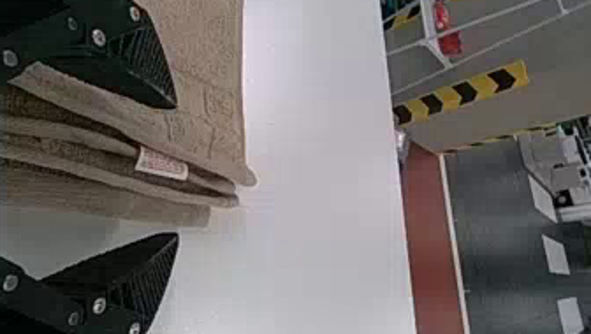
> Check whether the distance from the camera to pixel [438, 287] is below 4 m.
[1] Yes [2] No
[1] Yes
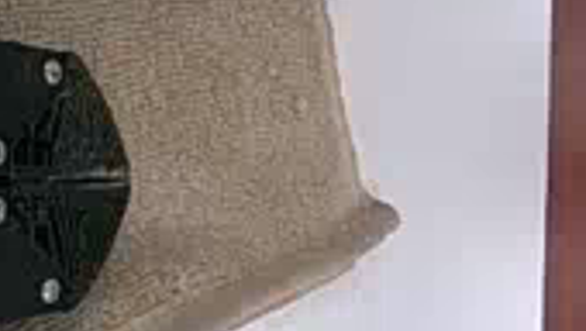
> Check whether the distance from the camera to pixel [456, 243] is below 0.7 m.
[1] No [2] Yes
[2] Yes
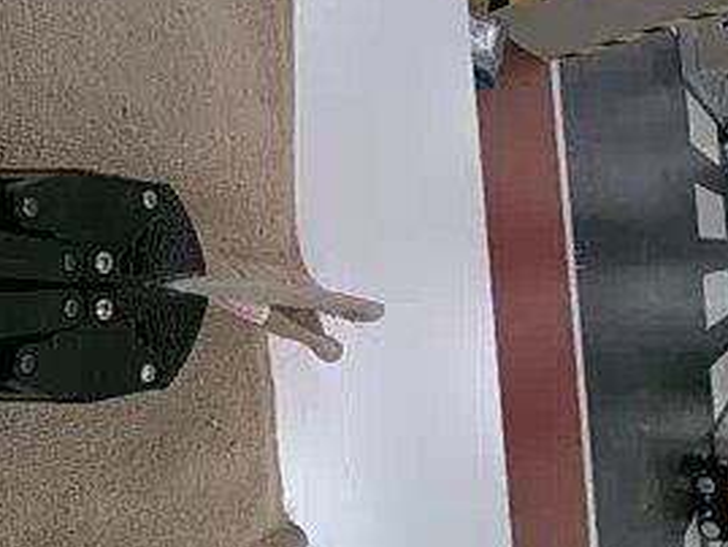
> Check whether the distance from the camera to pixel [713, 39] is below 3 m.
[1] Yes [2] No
[2] No
